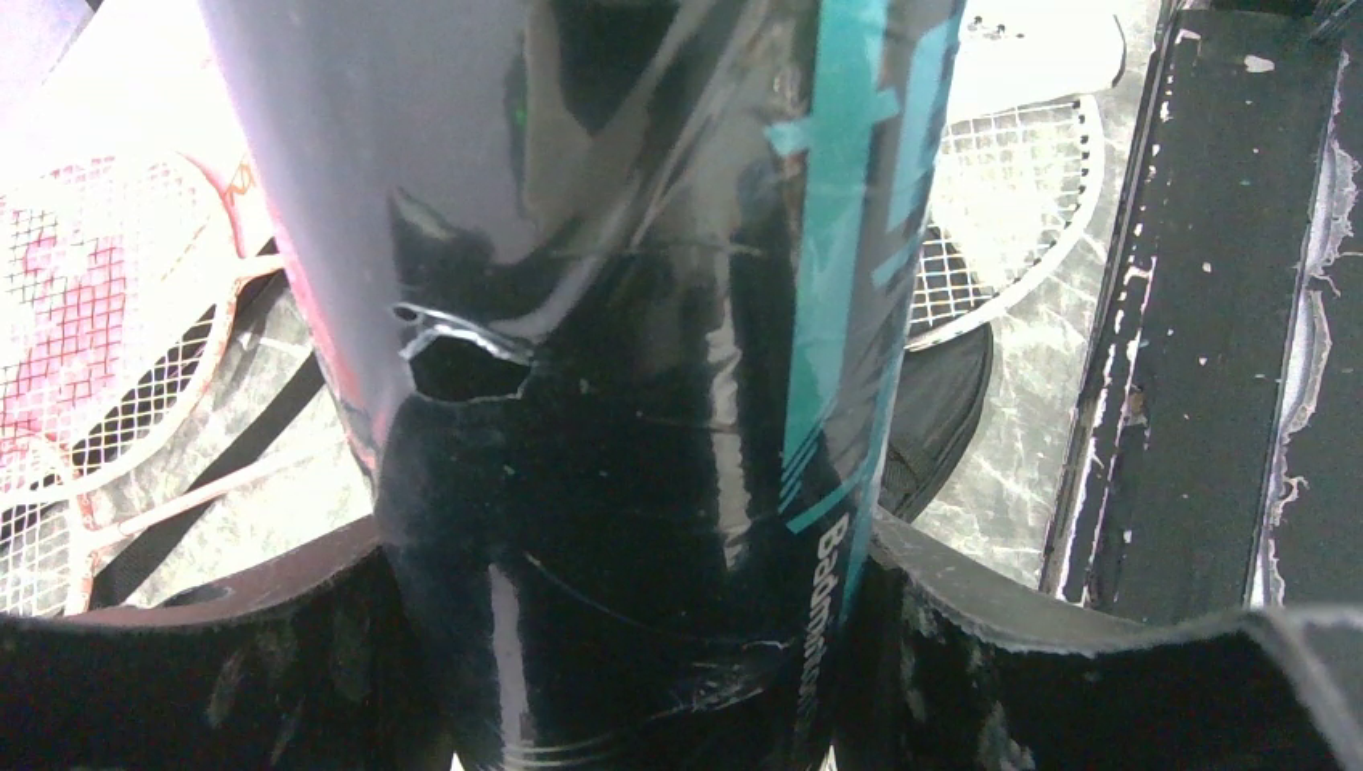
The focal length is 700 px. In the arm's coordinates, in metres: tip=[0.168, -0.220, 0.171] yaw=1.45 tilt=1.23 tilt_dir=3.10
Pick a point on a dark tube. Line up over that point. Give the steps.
Dark tube: at (598, 185)
Spot straight below the gripper: (651, 471)
Offset right in the image ≈ 0.021 m, after correcting for the viewing angle (in raw pixels, the point is left of the landing spot)
Offset up in the image ≈ 0.000 m
Image right, in the arm's axes = (cos(yaw), sin(yaw)) = (cos(1.45), sin(1.45)) = (0.121, 0.993)
Image up, in the arm's axes = (-sin(yaw), cos(yaw)) = (-0.993, 0.121)
Move = offset right × image right + offset up × image up = 0.021 × (0.121, 0.993) + 0.000 × (-0.993, 0.121) = (0.003, 0.021) m
Goal = tip + move = (0.168, -0.220) + (0.003, 0.021) = (0.171, -0.199) m
Length of the move = √(0.003² + 0.021²) = 0.021 m
Lined up before the move (within 0.02 m)? 0.021 ≥ 0.02, so no
